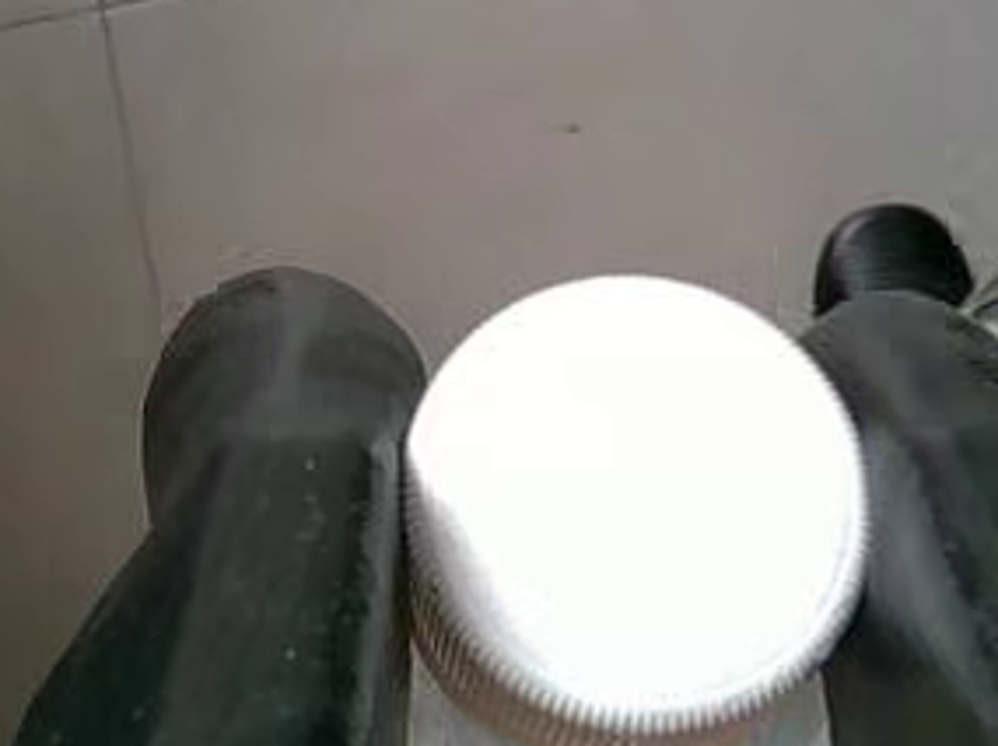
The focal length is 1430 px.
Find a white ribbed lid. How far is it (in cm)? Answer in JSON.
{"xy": [632, 467], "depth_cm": 8.3}
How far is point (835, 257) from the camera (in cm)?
64.3
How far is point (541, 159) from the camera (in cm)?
68.2
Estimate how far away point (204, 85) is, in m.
0.711
